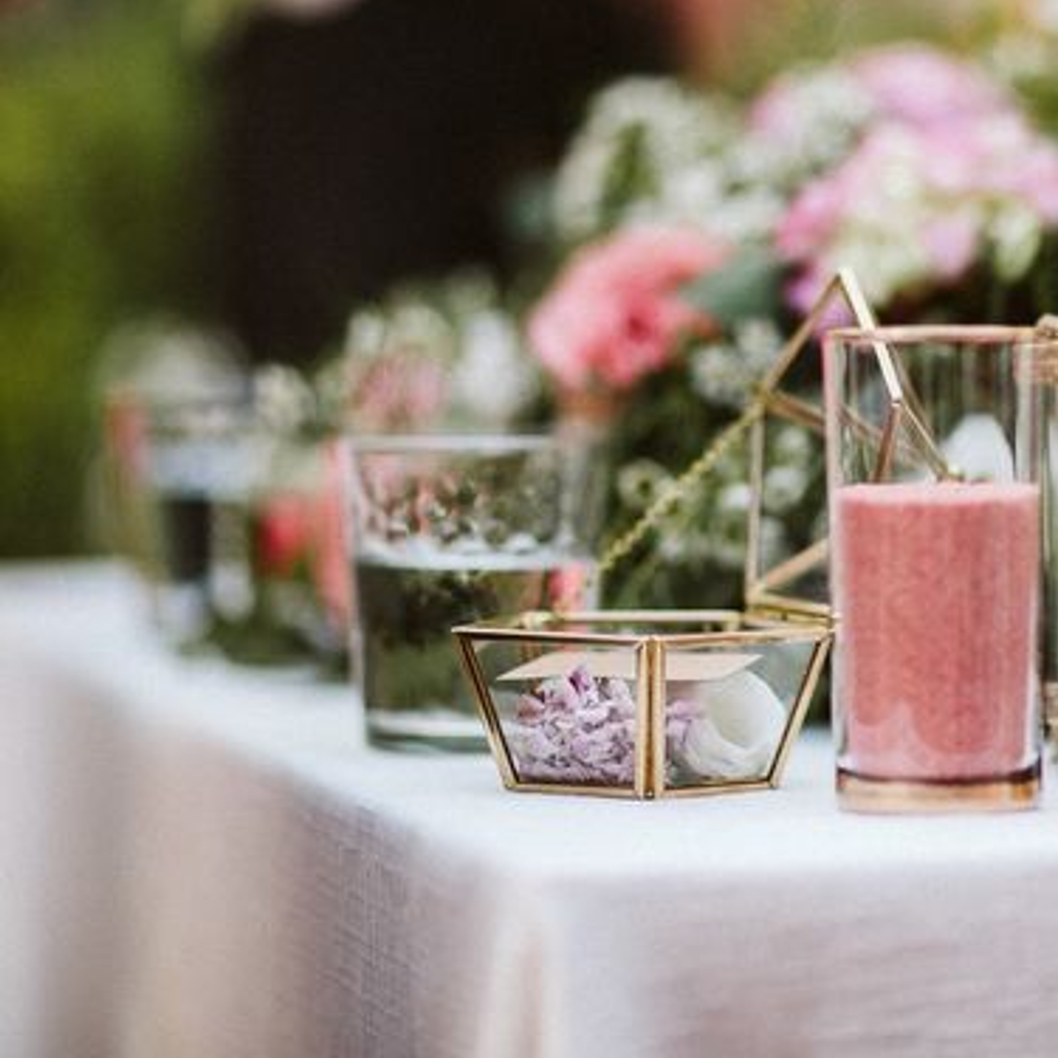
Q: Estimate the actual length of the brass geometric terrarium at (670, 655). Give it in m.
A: 0.18
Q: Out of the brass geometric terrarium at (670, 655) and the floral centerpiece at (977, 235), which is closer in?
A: brass geometric terrarium
